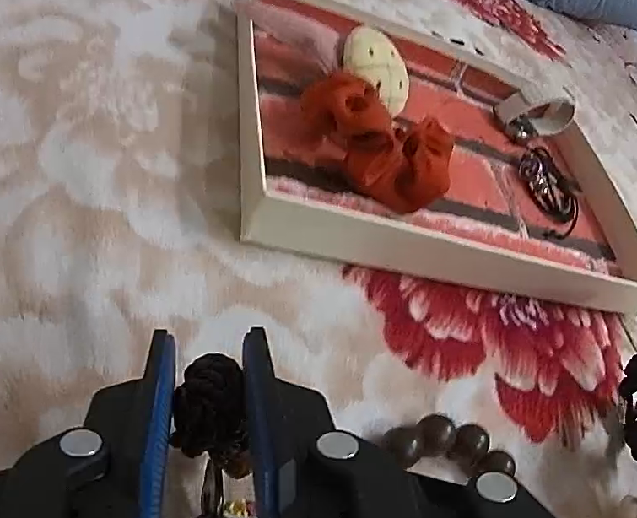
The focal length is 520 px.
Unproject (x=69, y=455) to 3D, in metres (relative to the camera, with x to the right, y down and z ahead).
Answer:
(-0.036, 0.030, 0.068)

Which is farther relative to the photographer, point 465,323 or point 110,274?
point 465,323

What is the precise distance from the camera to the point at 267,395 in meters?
0.094

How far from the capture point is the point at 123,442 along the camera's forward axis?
0.075 m

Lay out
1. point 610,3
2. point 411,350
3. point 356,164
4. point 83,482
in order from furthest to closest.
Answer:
1. point 610,3
2. point 356,164
3. point 411,350
4. point 83,482

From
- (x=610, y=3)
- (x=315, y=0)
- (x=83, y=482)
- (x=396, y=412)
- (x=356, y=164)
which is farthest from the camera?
(x=610, y=3)

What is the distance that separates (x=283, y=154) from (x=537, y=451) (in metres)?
0.214

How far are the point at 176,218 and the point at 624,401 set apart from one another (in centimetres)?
30.6

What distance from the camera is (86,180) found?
22.1 centimetres

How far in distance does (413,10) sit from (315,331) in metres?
0.427

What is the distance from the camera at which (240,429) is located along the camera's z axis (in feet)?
0.365

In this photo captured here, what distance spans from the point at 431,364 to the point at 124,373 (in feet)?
0.474

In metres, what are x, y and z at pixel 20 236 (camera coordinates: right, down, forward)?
(-0.122, -0.008, 0.191)

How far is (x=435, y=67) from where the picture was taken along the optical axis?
0.437m

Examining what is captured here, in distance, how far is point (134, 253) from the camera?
211mm

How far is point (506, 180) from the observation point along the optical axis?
1.243 ft

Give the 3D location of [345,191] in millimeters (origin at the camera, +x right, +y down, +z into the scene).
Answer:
(15, -37, 289)

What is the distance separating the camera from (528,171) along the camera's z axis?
387 millimetres

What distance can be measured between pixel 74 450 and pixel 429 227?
0.849 ft

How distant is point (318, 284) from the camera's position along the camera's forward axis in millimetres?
247

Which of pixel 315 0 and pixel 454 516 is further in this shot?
pixel 315 0

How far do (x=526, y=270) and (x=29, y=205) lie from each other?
257mm
